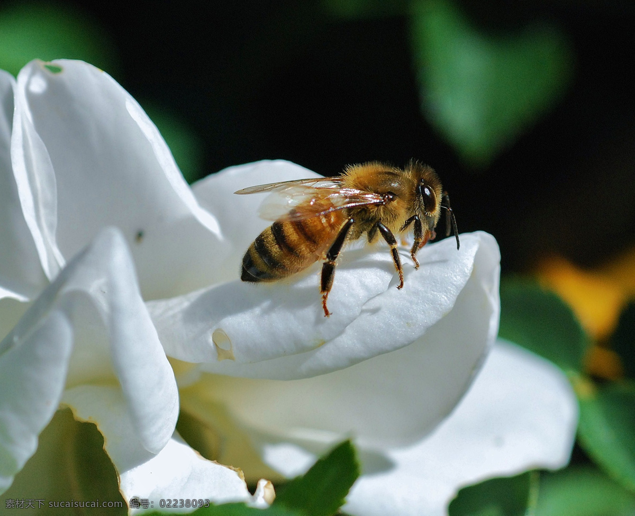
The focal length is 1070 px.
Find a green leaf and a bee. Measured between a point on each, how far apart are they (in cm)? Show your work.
Green leaf: at (542, 324), depth ~ 8.7 cm
Bee: at (343, 219), depth ~ 6.9 cm
Offset in the image plane ~ 1.8 cm
Depth offset = 8.7 - 6.9 = 1.8 cm
Distance = sqrt(offset in the image plane**2 + depth offset**2) = sqrt(1.8**2 + 1.8**2) = 2.5 cm
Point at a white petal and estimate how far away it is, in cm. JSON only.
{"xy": [349, 304], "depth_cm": 5.7}
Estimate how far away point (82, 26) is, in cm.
9.4
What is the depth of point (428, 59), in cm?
9.6
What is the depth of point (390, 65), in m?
0.10
